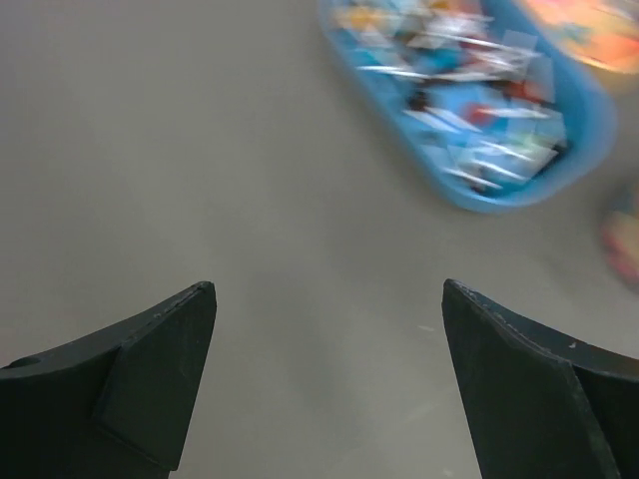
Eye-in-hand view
estimated 3D distance, the spot at pixel (541, 157) to the spot at pixel (544, 318) ... 106 mm
distance the spot at pixel (176, 405) to the spot at pixel (360, 295) ... 172 mm
the spot at pixel (176, 405)-the spot at pixel (461, 209) closer to camera ... The spot at pixel (176, 405)
the spot at pixel (544, 318) z-depth ... 255 mm
the spot at pixel (541, 157) vs the spot at pixel (510, 382) nearer camera ... The spot at pixel (510, 382)
distance from camera to the spot at pixel (545, 40) ... 233 mm
estimated depth of the spot at pixel (360, 295) ... 270 mm
